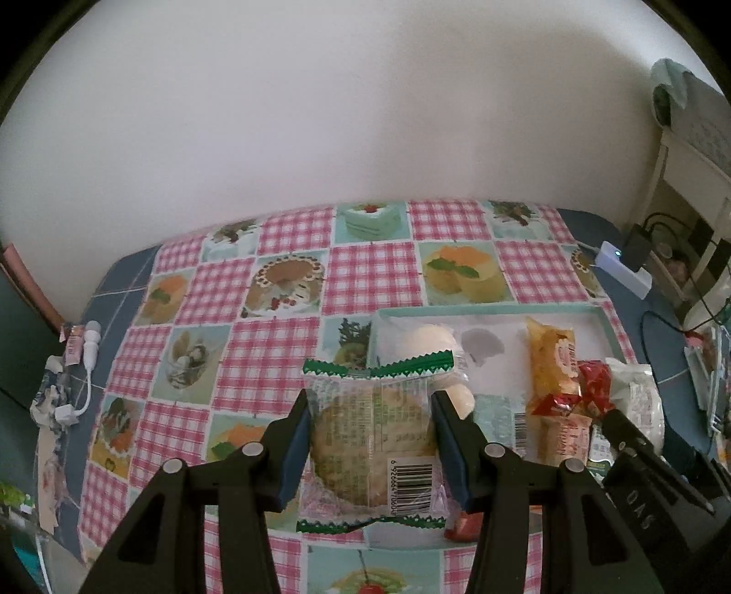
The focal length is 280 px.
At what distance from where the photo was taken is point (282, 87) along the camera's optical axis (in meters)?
0.313

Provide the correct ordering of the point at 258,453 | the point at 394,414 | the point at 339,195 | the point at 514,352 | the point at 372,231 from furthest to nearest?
the point at 339,195 > the point at 372,231 > the point at 514,352 > the point at 394,414 > the point at 258,453

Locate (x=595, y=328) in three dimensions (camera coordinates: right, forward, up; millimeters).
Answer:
(290, 277, -9)

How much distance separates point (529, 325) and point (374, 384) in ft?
0.780

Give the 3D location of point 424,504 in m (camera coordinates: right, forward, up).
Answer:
(0.020, 0.087, -0.068)

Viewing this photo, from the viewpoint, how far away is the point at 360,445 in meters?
0.094

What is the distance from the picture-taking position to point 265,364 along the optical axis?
12.14 inches

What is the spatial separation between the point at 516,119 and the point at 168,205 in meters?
0.701

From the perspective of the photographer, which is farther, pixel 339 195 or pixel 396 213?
pixel 339 195

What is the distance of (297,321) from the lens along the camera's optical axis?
0.341 meters

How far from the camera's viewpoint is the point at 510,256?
0.374m

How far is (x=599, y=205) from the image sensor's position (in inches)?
16.79

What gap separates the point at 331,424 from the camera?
0.097 meters

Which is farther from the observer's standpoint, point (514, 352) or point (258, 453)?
point (514, 352)

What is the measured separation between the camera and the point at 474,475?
0.065 m

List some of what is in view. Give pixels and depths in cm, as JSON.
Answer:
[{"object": "pink checked tablecloth", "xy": [375, 270], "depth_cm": 37.9}]

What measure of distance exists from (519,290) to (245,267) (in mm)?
405

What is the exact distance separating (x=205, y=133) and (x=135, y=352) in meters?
0.398
